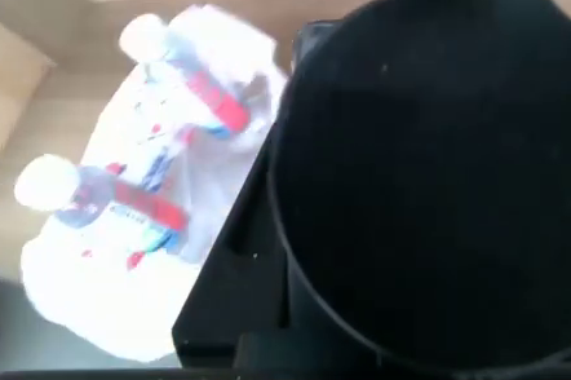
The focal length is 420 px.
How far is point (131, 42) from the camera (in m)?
0.383
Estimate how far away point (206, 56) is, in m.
0.436
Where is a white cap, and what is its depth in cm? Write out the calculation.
Position in the image: (47, 185)
Edges: (35, 208), (60, 158)
Size in pixels = √((60 - 35)² + (208 - 158)²) = 56 px
Physical size ≈ 4.2 cm
Depth = focal length · physical size / size in pixels = 420 · 4.2 / 56 = 31.5 cm
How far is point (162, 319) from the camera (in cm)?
38.9
